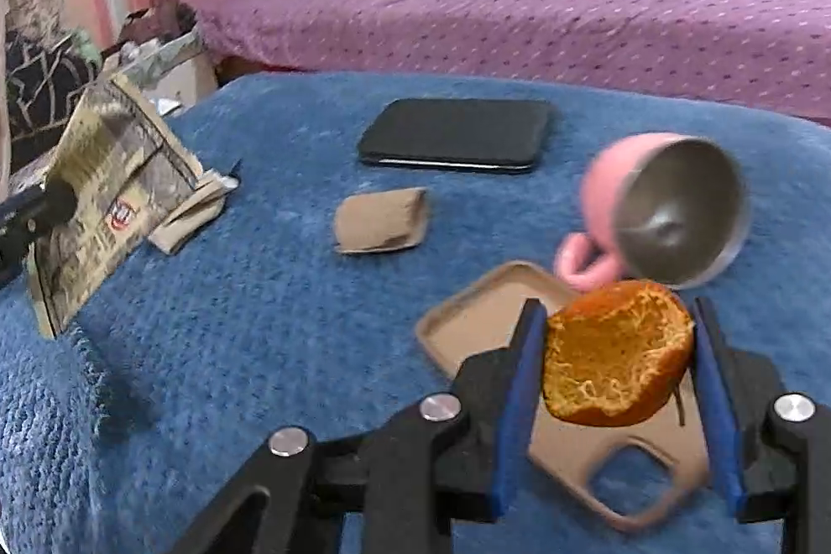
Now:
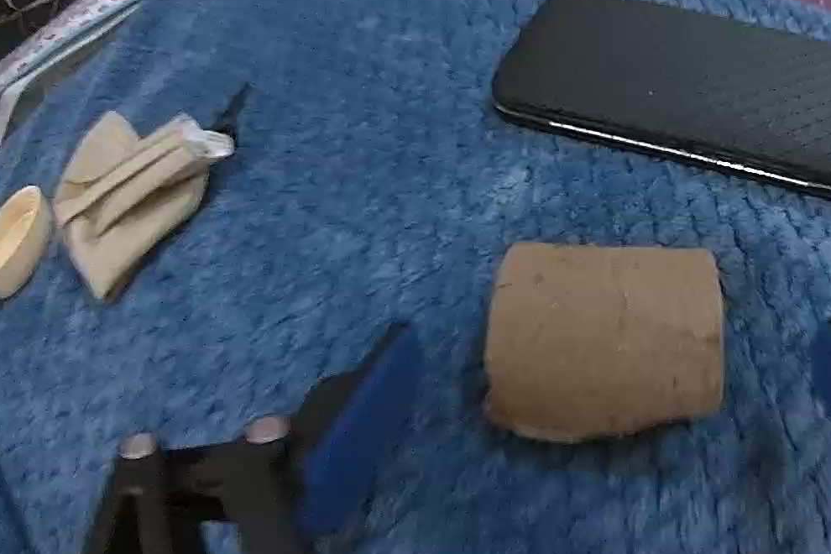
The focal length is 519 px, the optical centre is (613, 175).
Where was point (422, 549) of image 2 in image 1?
[306, 299]
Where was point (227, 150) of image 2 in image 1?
[235, 185]
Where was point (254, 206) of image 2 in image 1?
[249, 209]
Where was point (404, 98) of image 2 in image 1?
[320, 160]
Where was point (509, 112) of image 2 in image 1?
[365, 159]
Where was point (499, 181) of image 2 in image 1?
[358, 186]
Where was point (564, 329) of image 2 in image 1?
[363, 212]
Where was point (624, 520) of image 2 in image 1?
[380, 280]
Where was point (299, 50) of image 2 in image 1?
[266, 145]
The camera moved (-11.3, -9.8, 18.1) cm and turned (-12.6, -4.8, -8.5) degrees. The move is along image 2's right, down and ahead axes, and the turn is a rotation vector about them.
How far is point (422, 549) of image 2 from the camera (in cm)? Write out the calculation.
Match in image 1: (306, 299)
Lens distortion: too large to triangulate
Depth by eye: about 8.9 cm
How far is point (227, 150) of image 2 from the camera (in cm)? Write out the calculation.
Match in image 1: (235, 185)
Lens distortion: too large to triangulate
Depth by eye: about 15.7 cm
